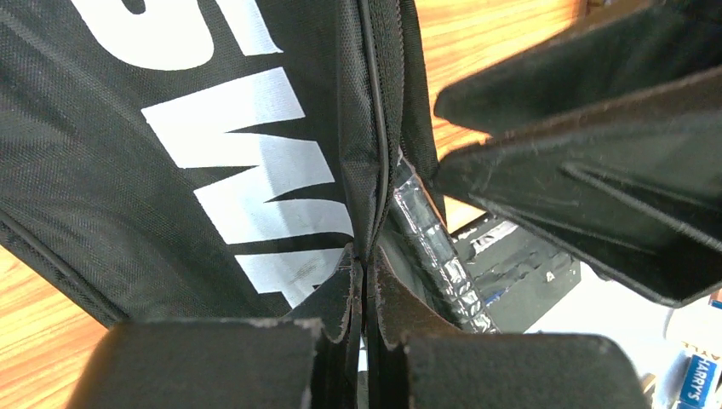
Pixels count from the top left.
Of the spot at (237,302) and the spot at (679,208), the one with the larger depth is the spot at (237,302).
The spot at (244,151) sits 148 mm from the camera.
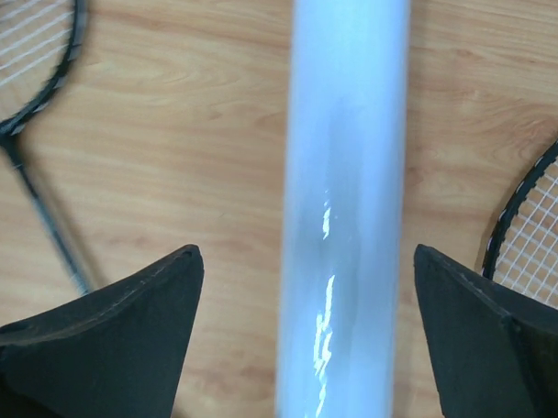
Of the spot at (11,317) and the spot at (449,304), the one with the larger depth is the spot at (11,317).
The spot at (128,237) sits 264 mm from the camera.
